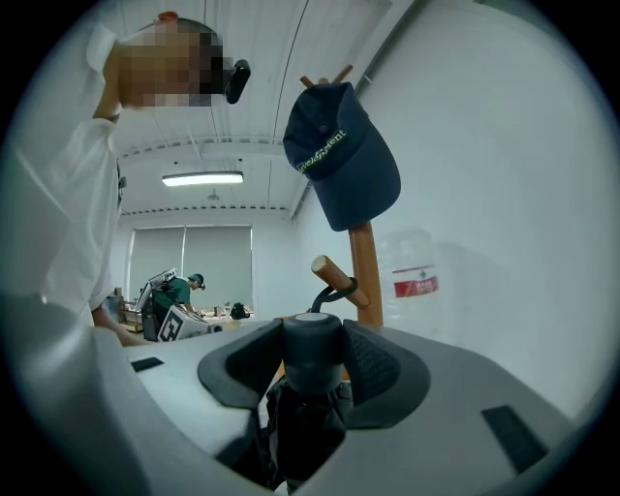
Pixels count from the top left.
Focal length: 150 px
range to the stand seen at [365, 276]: 0.5 feet
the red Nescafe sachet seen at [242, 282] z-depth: not found
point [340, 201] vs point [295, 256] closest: point [340, 201]
